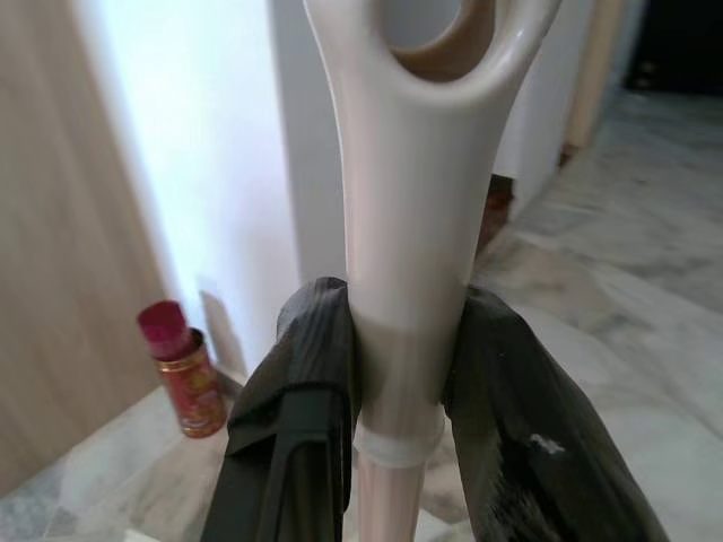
The spot at pixel <452, 204> — depth in m? Tell me briefly.
Roughly 0.065 m from the viewpoint.

What distance separates the spot at pixel <89, 75> from the camera in m? Tell me briefly.
0.781 m or so.

Identify whichever of the spot at pixel <118, 168> and the spot at pixel <347, 132> lies farther from the camera. Tell me briefly.
The spot at pixel <118, 168>.

